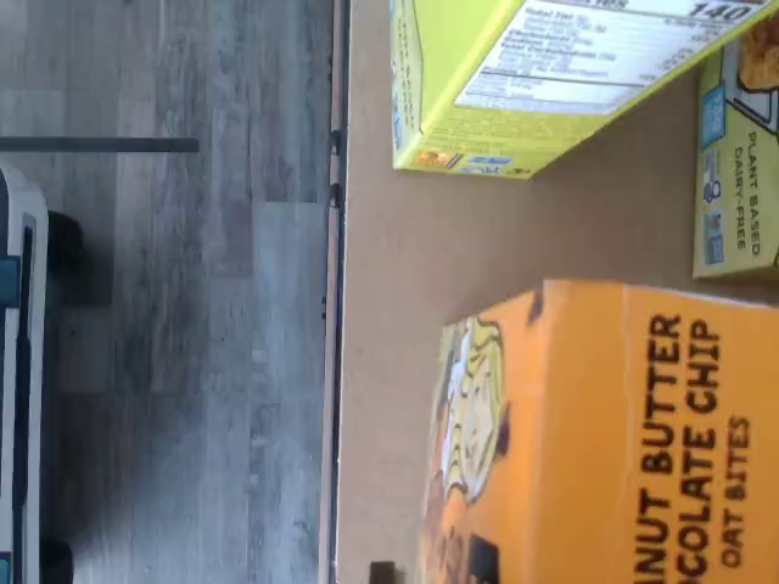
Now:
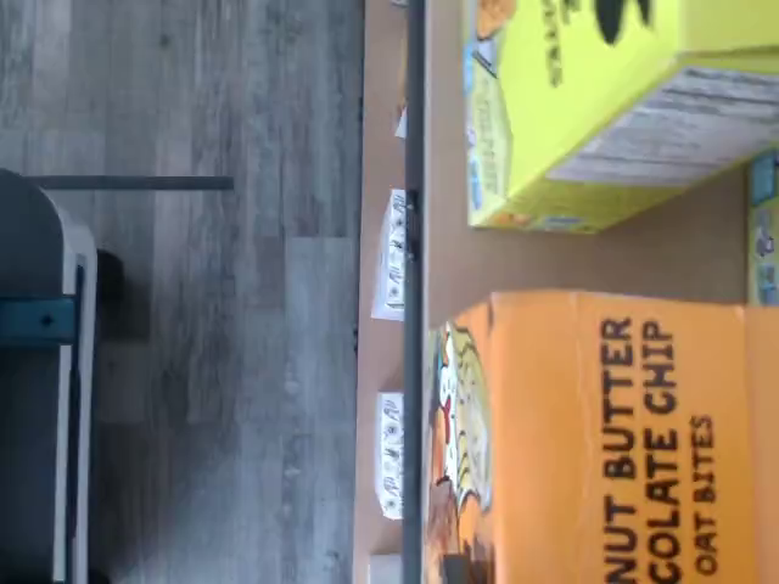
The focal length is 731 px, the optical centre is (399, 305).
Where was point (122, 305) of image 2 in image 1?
[83, 271]
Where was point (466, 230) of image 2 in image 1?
[392, 174]
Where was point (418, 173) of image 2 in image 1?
[343, 112]
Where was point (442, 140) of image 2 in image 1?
[365, 74]
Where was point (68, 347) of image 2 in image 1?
[15, 311]
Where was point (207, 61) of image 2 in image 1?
[171, 17]
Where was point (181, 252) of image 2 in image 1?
[145, 216]
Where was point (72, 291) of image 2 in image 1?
[18, 252]
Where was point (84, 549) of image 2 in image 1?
[37, 518]
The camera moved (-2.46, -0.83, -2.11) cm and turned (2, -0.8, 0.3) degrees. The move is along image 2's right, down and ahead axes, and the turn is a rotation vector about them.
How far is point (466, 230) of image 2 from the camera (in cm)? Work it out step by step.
In image 1: (392, 174)
Lens distortion: small
With the camera's turn undone = (392, 174) rotated by (-2, 0.8, -0.3) degrees = (402, 200)
Disparity in x = 402 - 466 = -64 px
Pixels from centre = 402 - 399 = 3 px
Depth = (focal length · move right - pixels from centre · move ahead) / disparity = (731 · (-2.46) - 3 · (-2.11)) / (-64) = (-1798.26 - (-6.33)) / (-64) = -1791.93 / (-64) = 28.0 cm
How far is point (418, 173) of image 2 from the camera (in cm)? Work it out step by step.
In image 1: (343, 112)
Lens distortion: small
With the camera's turn undone = (343, 112) rotated by (-2, 0.8, -0.3) degrees = (353, 139)
Disparity in x = 353 - 418 = -65 px
Pixels from centre = 353 - 399 = -46 px
Depth = (focal length · move right - pixels from centre · move ahead) / disparity = (731 · (-2.46) - (-46) · (-2.11)) / (-65) = (-1798.26 - 97.06) / (-65) = -1895.32 / (-65) = 29.2 cm
